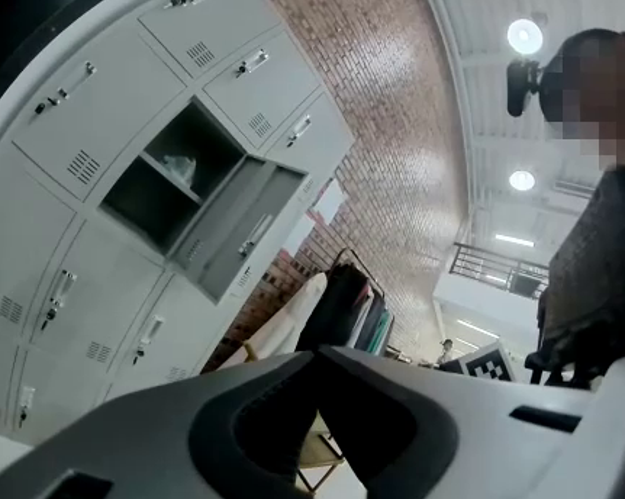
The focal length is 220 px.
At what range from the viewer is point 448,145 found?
9.987 feet

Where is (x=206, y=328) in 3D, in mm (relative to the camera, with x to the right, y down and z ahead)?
(-383, 288, 726)

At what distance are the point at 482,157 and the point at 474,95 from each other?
136.5cm

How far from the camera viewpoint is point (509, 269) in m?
3.61

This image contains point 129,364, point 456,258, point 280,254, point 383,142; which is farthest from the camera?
point 456,258

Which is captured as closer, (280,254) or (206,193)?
(206,193)

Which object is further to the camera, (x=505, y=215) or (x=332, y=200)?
(x=505, y=215)

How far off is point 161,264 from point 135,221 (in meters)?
0.36

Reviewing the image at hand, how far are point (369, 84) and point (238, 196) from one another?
66.39 inches

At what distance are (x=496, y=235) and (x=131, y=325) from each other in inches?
261.48

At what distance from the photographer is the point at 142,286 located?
55.1 cm

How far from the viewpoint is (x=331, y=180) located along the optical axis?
60.00 inches

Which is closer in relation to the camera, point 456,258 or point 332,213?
point 332,213

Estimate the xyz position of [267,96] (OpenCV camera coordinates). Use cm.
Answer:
(-15.7, -52.9, 65.6)

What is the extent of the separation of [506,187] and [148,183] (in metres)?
6.01

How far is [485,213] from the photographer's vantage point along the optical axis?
4578mm

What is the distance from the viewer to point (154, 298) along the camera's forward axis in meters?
0.58

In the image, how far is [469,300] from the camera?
11.898 ft

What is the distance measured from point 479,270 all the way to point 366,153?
4048 mm

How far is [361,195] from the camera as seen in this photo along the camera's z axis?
180.5 centimetres

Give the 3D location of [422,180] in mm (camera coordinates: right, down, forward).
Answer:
(1427, -891, 2583)

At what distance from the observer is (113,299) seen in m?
0.50

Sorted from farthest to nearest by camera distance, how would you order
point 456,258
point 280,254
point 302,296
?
point 456,258, point 280,254, point 302,296
